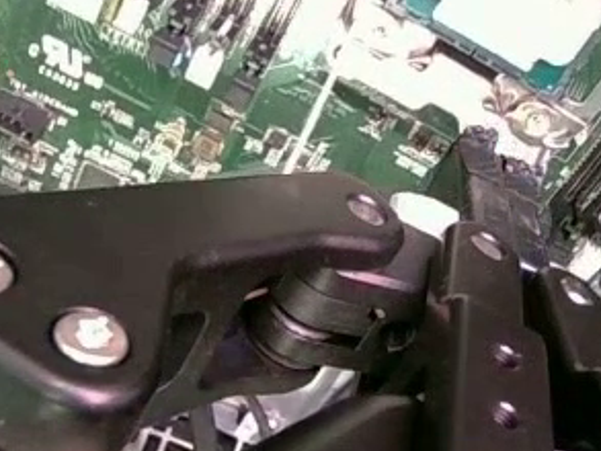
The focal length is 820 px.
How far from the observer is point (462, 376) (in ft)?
0.276

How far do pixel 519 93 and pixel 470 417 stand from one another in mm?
148

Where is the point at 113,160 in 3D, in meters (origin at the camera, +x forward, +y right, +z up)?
(0.246, -0.053, 0.019)

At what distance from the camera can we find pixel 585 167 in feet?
0.715

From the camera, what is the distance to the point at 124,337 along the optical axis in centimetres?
7.5

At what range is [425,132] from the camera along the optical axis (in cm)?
22.3

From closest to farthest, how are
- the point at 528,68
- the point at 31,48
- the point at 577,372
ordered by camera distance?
the point at 577,372
the point at 528,68
the point at 31,48

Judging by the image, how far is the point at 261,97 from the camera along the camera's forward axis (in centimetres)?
22.7

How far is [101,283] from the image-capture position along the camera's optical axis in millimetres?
80

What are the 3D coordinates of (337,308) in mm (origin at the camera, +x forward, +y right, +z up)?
(109, 5, -11)

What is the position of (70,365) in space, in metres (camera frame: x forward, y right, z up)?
(0.070, -0.019, -0.012)

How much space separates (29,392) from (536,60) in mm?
164

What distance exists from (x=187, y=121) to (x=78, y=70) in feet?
0.103

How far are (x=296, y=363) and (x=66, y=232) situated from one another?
39mm

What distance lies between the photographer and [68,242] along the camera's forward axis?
0.084 meters

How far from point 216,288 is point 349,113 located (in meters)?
0.136

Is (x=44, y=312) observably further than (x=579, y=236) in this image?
No

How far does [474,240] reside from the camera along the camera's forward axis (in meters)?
0.120

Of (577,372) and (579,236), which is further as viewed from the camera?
(579,236)

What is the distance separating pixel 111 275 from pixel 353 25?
0.454 feet

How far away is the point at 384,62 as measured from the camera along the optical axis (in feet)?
0.674

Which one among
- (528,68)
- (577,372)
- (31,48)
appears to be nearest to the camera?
(577,372)
